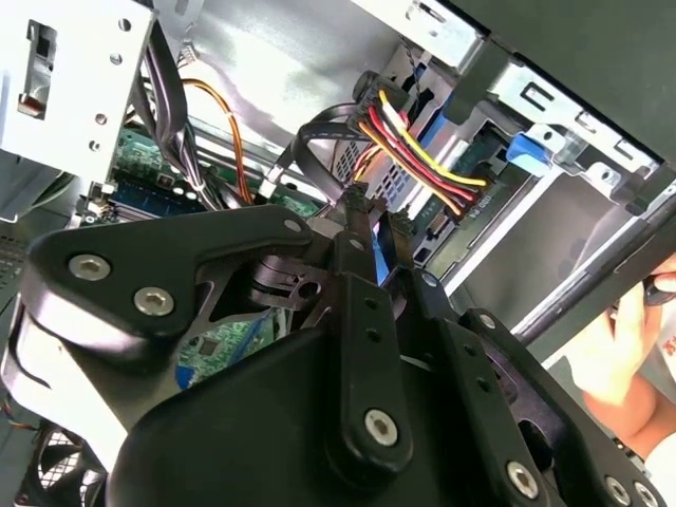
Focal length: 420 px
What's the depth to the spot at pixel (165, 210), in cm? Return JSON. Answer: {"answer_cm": 28.9}
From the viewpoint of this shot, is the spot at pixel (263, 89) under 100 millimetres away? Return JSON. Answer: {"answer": false}
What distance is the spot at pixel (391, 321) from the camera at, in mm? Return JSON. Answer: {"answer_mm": 89}
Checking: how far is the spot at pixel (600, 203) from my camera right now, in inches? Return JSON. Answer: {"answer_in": 8.2}
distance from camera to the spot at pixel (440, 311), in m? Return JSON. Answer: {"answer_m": 0.114}
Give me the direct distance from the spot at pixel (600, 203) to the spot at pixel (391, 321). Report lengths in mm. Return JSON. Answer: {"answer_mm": 174}
